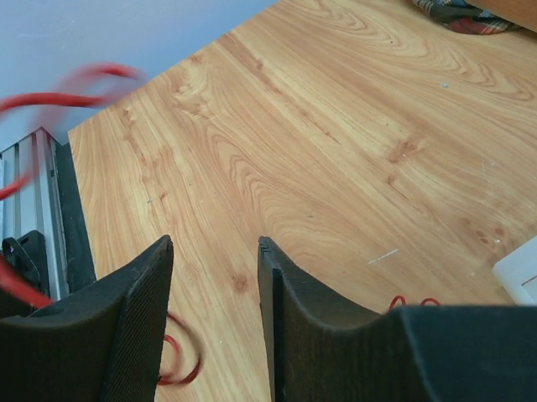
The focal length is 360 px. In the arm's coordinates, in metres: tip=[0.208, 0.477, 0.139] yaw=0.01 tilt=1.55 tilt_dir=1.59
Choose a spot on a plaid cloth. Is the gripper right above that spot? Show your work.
Plaid cloth: at (467, 20)
Spot straight below the gripper: (285, 338)
Gap right in the image ~ 0.205 m
Gap up in the image ~ 0.265 m
Image right, in the arm's axes = (cos(yaw), sin(yaw)) = (cos(0.01), sin(0.01)) = (1.000, 0.010)
Image up, in the arm's axes = (-sin(yaw), cos(yaw)) = (-0.010, 1.000)
Move = gap right * image right + gap up * image up = 0.205 * (1.000, 0.010) + 0.265 * (-0.010, 1.000) = (0.202, 0.267) m
Target = tip + move = (0.208, 0.477) + (0.202, 0.267) = (0.410, 0.744) m
Length of the move = sqrt(0.202**2 + 0.267**2) = 0.335 m
Lined up (within 0.02 m)? 0.335 >= 0.02, so no
